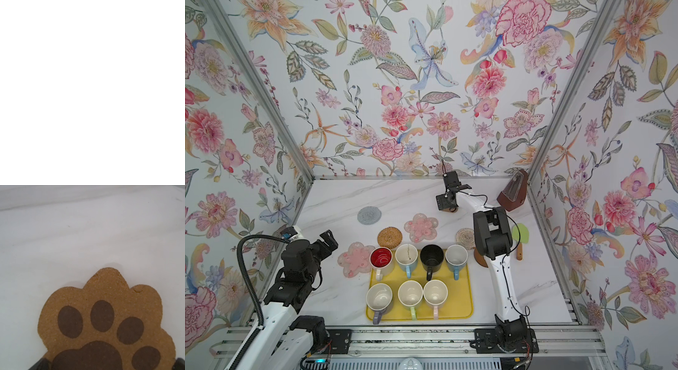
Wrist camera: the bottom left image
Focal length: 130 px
### Calculate the end-effector-frame translation, excluding approach, that aligns the gripper with the paw coaster at 105,335.
Left: 2 millimeters and up: 18 millimeters.

### how much further forward from the jaw tips to the paw coaster at 105,335
10 millimeters.

